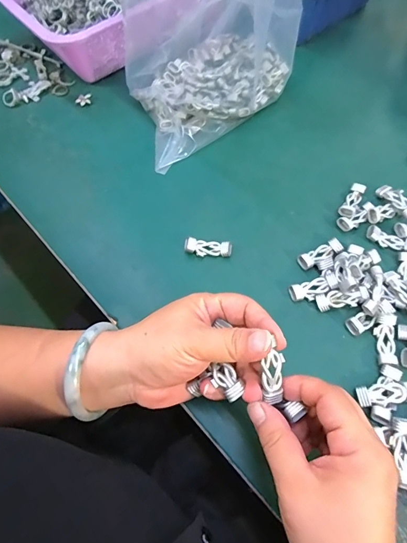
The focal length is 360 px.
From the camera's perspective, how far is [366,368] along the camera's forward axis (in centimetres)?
29.8

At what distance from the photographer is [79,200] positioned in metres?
0.377

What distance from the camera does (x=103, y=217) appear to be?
372 mm

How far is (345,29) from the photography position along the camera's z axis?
50.6cm

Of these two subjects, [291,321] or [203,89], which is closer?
[291,321]

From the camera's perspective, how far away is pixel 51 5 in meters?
0.449

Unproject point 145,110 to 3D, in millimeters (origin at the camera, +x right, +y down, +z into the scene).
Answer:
(-72, -199, 427)

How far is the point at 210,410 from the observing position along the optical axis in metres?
0.293

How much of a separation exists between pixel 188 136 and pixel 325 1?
0.899 ft

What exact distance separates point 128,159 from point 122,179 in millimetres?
29

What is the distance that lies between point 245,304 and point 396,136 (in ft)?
1.033

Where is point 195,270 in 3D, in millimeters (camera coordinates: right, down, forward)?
(-8, -2, 344)

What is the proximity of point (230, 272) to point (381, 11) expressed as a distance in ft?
1.645

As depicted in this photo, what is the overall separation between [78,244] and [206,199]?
0.456ft

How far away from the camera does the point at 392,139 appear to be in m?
0.412

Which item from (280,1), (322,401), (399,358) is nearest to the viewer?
(322,401)

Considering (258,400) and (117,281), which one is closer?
(258,400)

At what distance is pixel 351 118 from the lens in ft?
1.420

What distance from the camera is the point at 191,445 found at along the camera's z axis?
0.332 metres

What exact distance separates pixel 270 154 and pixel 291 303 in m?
0.178

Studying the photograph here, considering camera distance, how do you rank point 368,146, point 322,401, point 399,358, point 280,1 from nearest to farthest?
point 322,401
point 399,358
point 280,1
point 368,146

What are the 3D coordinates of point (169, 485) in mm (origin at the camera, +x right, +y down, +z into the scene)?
(-26, 168, 293)
